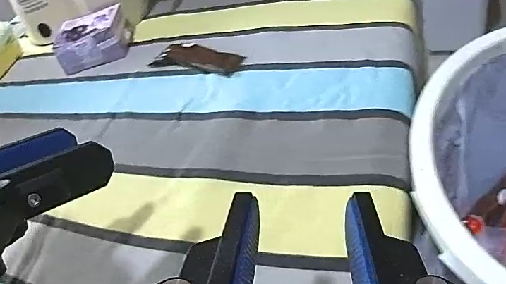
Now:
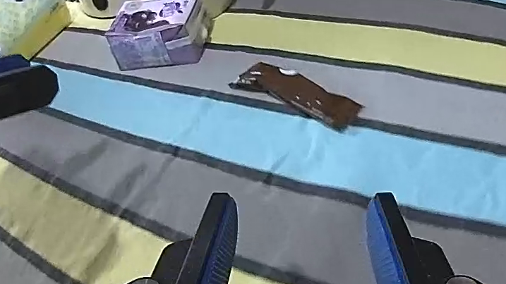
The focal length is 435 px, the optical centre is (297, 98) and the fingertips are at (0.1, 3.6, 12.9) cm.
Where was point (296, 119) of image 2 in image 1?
[197, 76]
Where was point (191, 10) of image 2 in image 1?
[115, 17]
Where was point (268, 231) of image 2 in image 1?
[180, 150]
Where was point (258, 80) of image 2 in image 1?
[168, 55]
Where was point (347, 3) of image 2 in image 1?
out of view
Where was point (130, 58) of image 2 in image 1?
[73, 62]
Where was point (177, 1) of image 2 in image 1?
[104, 13]
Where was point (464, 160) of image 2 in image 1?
[323, 75]
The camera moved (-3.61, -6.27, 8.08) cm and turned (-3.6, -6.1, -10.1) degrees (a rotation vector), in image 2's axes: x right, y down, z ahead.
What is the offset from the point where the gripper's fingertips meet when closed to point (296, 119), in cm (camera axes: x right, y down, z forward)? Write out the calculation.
Same point in image 1: (197, 76)
Lens distortion: small
Without the rotation = (197, 76) rotated by (3.6, 6.1, 10.1) degrees = (252, 36)
Parallax in y = 36 - 119 = -83 px
Pixels from centre = 36 - 98 = -62 px
Depth = (focal length · move down - pixels from centre · move ahead) / parallax = (435 · (-6.27) - (-62) · 8.08) / (-83) = (-2727.45 - (-500.96)) / (-83) = -2226.49 / (-83) = 26.8 cm
Right of the camera = (x - centre x) · depth / focal length = (296 - 297) · 26.8 / 435 = -0.1 cm
Down from the camera = (y - centre y) · depth / focal length = (119 - 98) · 26.8 / 435 = 1.3 cm
Offset = (right, down, depth) - fingertips = (-0.1, 1.3, 26.8) - (0.1, 3.6, 12.9) = (-0.2, -2.3, 13.9) cm
Would closing now pinch that exact spot? no
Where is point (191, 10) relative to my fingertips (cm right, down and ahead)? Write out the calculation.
Same point in image 1: (115, 17)
Lens distortion: too large to triangulate
Depth by eye ≈ 31.8 cm
Right of the camera ≈ -8.1 cm
Down from the camera ≈ -6.7 cm
Offset = (right, down, depth) - fingertips = (-8.1, -6.7, 31.8) - (0.1, 3.6, 12.9) = (-8.2, -10.3, 18.9) cm
Would closing now pinch that exact spot? no
